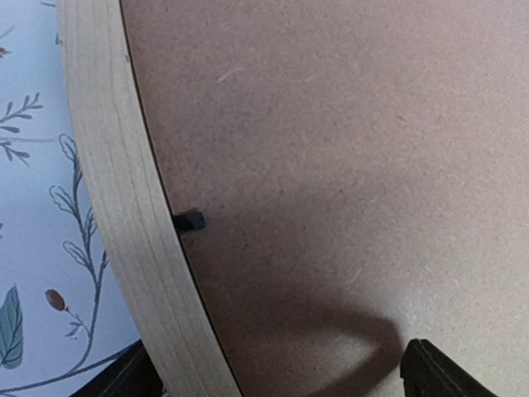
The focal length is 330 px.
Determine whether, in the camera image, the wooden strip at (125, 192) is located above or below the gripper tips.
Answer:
above
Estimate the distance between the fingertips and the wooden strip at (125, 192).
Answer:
2.7 inches
